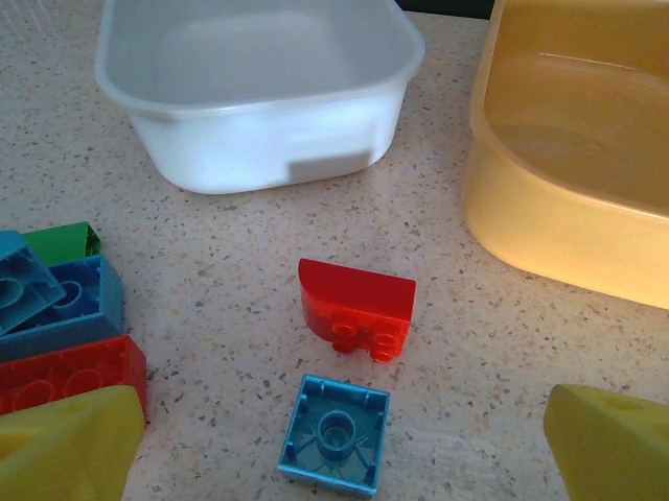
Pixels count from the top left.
Looking at this shot, are the fingertips on the left side of the orange-yellow tray seen at column 566, row 192? Answer: Yep
To bring the orange-yellow tray seen at column 566, row 192 to the green lego seen at column 61, row 244, is the motion to the right or to the left in the image? Answer: left
